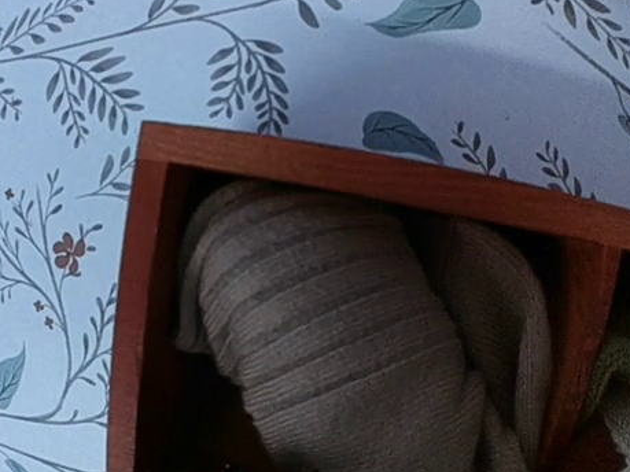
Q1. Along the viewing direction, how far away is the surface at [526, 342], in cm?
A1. About 8.3 centimetres from the camera.

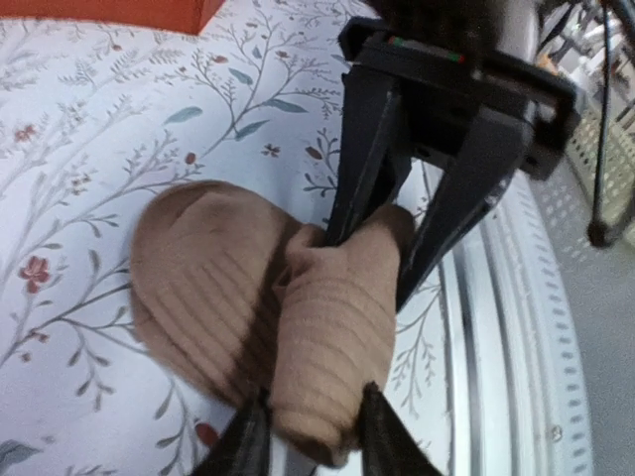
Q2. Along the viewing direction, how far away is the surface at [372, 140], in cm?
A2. About 11.3 centimetres from the camera.

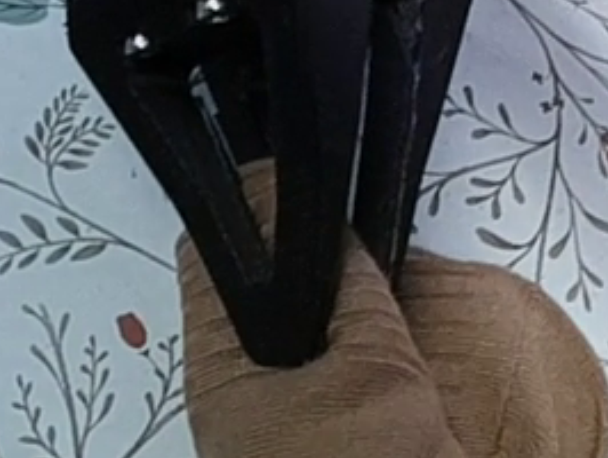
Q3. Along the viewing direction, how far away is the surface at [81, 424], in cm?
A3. About 15.4 centimetres from the camera.

